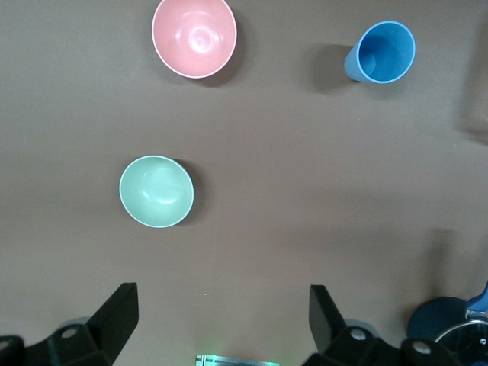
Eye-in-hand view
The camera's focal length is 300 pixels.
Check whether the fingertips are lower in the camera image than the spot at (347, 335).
No.
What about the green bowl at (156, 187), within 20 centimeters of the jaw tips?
No.
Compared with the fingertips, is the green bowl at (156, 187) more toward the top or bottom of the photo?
Top.
